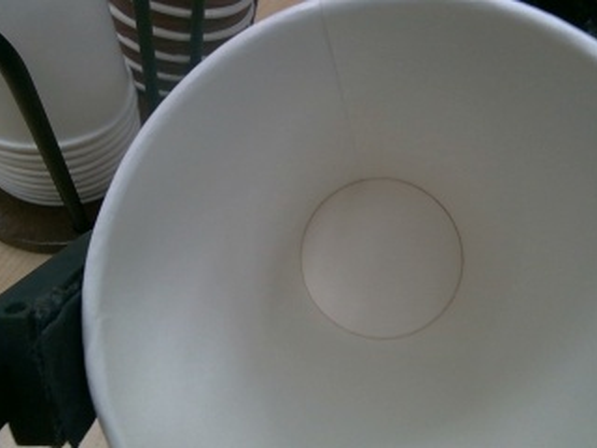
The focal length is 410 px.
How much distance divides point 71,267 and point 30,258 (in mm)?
166

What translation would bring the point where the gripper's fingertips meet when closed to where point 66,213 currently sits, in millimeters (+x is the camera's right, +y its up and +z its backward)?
(-129, 13, -91)

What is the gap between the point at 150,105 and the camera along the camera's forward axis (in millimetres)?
210

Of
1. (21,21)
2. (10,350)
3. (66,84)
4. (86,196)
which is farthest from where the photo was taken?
(86,196)

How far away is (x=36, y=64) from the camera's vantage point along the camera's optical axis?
0.475 feet

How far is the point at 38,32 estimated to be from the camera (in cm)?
13.8

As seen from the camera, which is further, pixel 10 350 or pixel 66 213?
pixel 66 213

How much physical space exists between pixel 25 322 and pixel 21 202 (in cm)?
17.9

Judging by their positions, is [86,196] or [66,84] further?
[86,196]

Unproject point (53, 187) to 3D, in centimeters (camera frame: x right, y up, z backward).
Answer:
(-11.4, 1.7, -19.2)

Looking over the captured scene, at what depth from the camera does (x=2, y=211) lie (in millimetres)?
199

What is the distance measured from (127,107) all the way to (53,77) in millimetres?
41

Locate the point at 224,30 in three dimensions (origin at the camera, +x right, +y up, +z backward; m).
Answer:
(-0.040, 0.107, -0.225)

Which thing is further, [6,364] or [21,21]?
[21,21]

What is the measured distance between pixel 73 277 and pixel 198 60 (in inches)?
7.57

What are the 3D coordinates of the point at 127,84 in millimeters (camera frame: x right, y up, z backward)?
(-78, 64, -188)

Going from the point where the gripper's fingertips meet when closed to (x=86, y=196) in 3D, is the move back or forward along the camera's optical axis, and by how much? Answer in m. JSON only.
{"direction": "forward", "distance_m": 0.090}

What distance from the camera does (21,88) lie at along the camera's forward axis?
4.83 inches

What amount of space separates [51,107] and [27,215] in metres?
0.068

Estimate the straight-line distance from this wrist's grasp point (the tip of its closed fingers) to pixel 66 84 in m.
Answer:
0.127

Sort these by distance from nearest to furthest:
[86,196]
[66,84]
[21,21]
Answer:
[21,21], [66,84], [86,196]

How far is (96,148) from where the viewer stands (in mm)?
185

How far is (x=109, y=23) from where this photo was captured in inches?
6.43

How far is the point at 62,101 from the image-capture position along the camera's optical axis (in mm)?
160

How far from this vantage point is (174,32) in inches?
8.45
